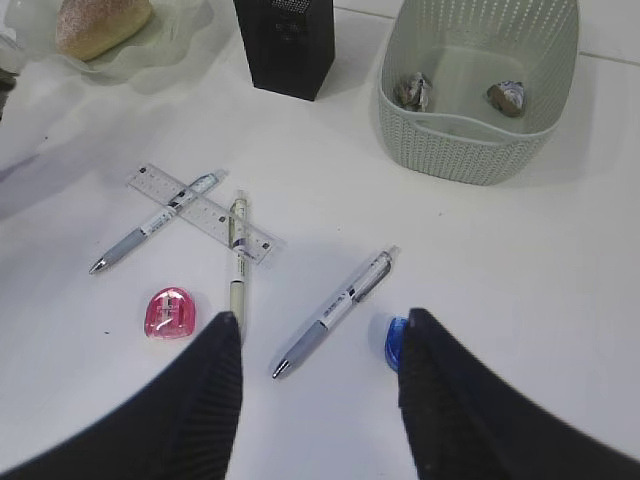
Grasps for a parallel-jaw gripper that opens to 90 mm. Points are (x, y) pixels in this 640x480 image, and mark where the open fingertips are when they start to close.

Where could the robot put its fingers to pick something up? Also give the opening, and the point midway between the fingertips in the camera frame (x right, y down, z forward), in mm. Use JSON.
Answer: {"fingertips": [[138, 317], [208, 313]], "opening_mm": 58, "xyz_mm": [-123, 79, 410]}

